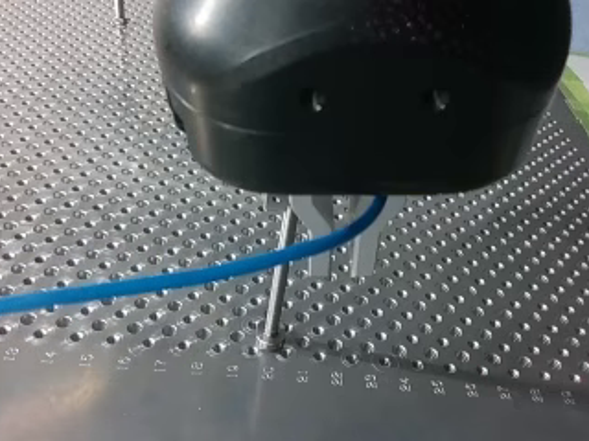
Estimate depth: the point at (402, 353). 340 millimetres.
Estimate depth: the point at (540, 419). 315 millimetres.
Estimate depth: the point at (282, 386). 310 millimetres.
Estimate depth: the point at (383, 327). 354 millimetres.
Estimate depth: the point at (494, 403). 319 millimetres.
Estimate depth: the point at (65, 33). 647 millimetres.
